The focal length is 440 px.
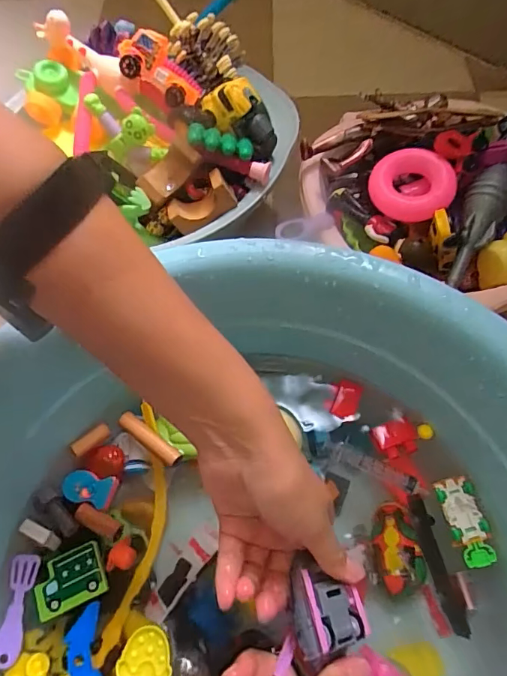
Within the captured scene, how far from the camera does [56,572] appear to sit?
0.313 metres

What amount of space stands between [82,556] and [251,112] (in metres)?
0.396

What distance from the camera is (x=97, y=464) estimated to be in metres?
0.350

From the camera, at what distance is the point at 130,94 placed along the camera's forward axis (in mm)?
440

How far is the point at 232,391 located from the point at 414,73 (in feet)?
2.510

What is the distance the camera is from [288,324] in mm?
355

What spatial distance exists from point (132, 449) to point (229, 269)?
17.3cm

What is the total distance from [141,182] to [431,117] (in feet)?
1.007

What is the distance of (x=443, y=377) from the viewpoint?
31.2 cm

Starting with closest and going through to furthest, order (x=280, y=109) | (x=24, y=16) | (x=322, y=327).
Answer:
(x=322, y=327) < (x=280, y=109) < (x=24, y=16)

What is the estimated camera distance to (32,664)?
0.944 ft

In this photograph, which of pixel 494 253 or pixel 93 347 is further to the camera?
pixel 494 253

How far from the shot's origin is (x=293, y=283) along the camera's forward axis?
322 millimetres

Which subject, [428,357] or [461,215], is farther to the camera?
[461,215]

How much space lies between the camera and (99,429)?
35.9cm

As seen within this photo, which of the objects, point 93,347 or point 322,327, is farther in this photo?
point 322,327

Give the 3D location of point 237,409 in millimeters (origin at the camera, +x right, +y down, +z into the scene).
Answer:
(-9, 38, 232)

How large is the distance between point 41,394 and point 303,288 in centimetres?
20.5

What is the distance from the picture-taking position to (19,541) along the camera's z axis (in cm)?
32.5

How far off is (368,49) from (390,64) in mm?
44

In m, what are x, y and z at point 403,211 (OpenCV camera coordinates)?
(0.138, -0.116, 0.401)

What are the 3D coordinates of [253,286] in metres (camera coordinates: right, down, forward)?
(0.000, -0.038, 0.328)

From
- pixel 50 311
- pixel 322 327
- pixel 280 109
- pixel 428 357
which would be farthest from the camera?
pixel 280 109
